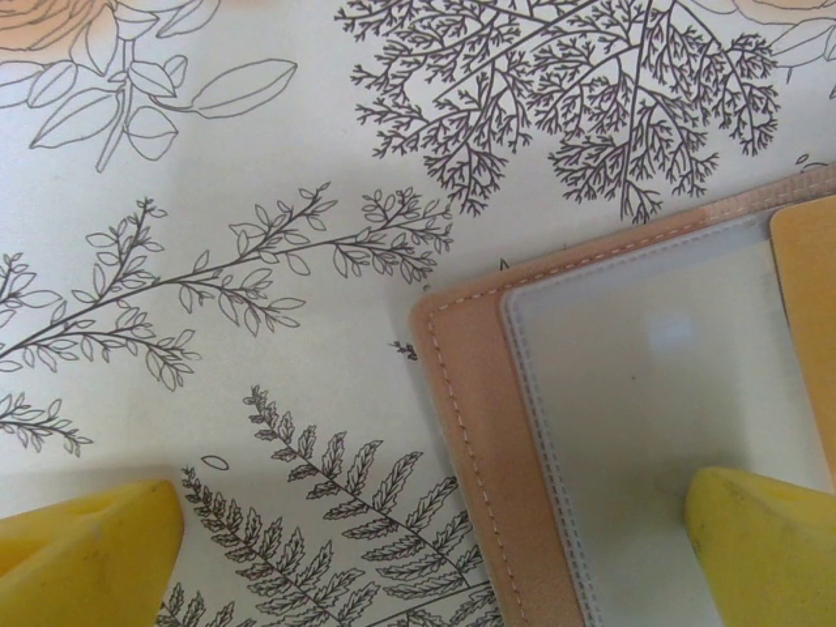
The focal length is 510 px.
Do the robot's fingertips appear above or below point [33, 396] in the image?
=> Below.
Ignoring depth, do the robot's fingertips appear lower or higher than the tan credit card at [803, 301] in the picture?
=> Lower.
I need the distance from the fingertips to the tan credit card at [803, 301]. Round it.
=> 3 inches.
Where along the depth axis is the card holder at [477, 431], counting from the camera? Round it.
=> 4 inches.
